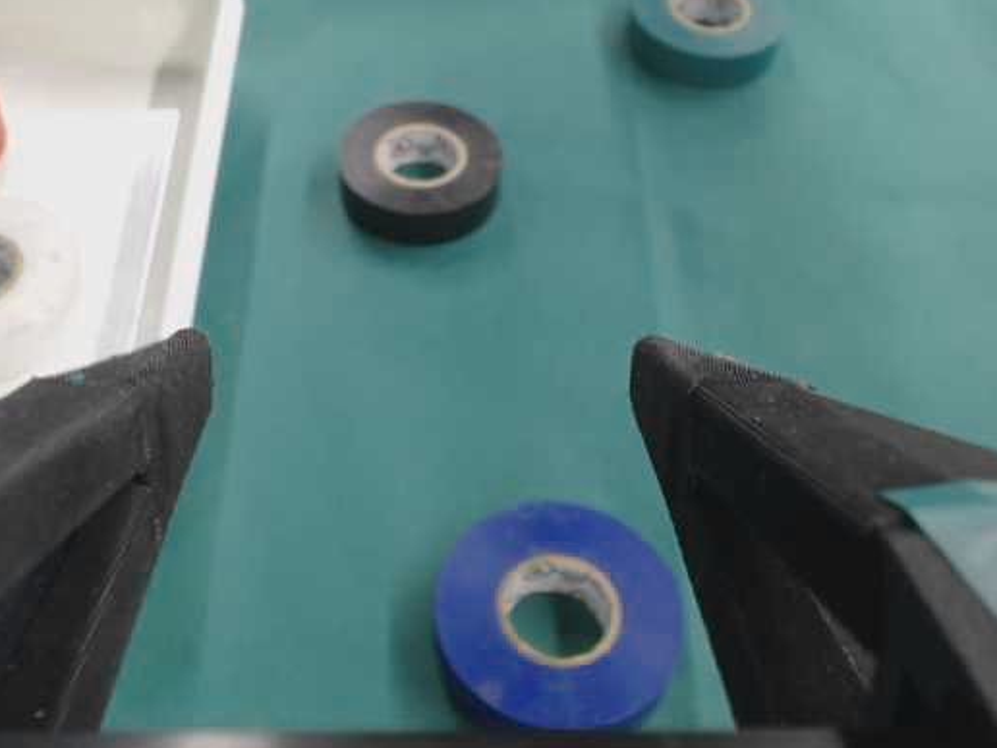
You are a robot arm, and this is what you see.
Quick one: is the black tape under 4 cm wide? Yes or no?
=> No.
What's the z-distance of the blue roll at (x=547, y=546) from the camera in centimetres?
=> 38.3 cm.
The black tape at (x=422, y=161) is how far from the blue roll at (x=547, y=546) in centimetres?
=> 19.8 cm.
